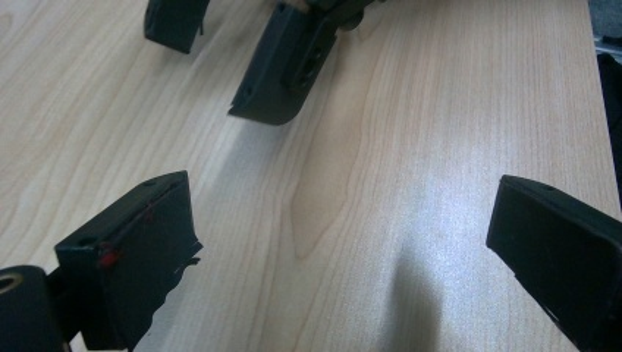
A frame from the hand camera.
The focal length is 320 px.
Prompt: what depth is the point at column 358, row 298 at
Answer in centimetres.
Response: 12.1

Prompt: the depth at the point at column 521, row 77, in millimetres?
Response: 169

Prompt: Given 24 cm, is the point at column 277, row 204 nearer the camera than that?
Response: yes

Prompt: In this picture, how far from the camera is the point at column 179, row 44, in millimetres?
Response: 165

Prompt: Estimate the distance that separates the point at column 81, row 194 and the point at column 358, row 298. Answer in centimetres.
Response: 13.0

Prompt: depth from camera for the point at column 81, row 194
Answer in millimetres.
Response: 144

